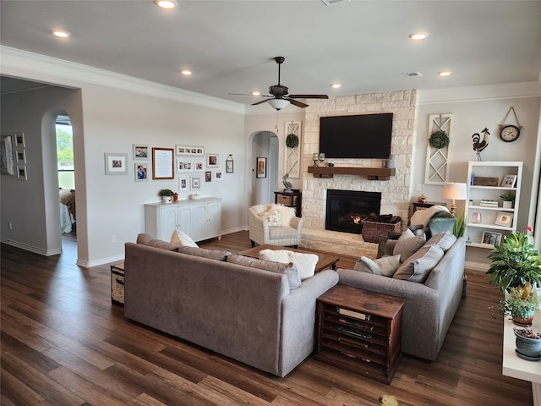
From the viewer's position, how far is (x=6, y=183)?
639 cm

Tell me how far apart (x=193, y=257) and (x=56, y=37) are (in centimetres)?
286

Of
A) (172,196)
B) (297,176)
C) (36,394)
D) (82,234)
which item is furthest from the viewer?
(297,176)

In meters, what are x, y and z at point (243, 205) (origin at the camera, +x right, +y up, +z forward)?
(-0.65, -0.07, 8.30)

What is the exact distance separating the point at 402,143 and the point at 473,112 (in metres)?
1.16

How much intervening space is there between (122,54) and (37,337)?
3.23 meters

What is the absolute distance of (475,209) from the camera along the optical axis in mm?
5633

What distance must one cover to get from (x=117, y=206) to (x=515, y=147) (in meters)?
6.26

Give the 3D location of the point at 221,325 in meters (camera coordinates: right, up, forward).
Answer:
(-0.40, -0.98, 2.80)

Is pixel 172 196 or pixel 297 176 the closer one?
pixel 172 196

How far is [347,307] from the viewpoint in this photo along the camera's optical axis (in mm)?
2666

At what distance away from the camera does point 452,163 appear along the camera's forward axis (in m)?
5.85

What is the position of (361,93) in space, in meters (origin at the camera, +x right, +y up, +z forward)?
(1.65, 1.99, 6.35)

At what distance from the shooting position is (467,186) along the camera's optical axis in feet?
18.1

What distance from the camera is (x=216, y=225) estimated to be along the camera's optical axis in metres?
7.08

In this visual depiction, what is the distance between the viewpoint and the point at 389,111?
6203mm

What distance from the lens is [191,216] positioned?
6457 millimetres

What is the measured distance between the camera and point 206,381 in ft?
8.38

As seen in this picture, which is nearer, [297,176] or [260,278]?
[260,278]

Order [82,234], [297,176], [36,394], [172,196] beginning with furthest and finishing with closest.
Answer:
[297,176], [172,196], [82,234], [36,394]

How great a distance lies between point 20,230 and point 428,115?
24.6ft

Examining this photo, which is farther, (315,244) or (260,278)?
(315,244)

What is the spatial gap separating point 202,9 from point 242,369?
9.71 ft
